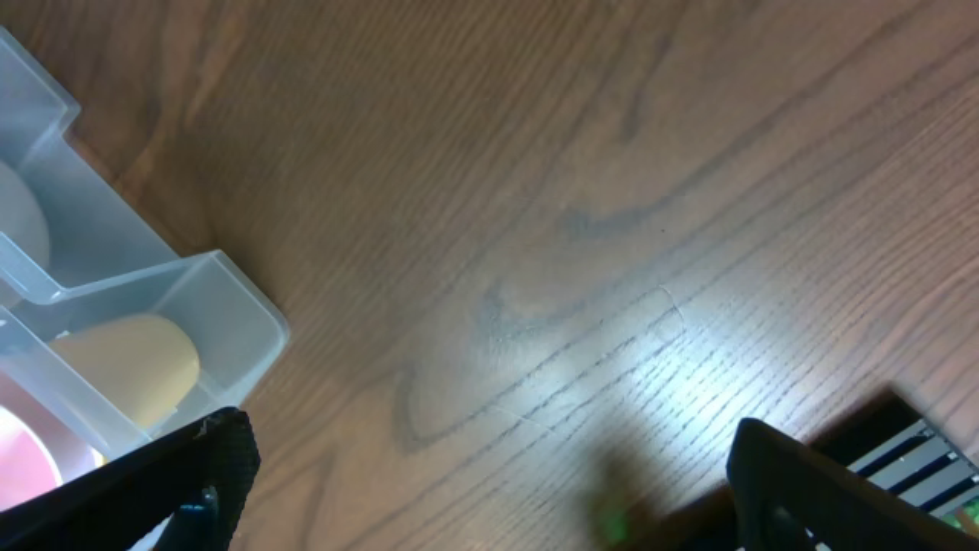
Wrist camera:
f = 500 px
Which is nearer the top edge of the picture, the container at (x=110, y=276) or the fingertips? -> The container at (x=110, y=276).
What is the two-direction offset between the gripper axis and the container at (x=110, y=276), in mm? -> Left 227 mm, down 53 mm.
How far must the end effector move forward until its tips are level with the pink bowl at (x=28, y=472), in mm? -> 79 mm.
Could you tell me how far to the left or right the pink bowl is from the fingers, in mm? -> Left 191 mm.
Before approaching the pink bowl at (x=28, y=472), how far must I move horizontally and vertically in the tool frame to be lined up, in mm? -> Left 191 mm, down 89 mm.
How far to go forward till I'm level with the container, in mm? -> 195 mm.
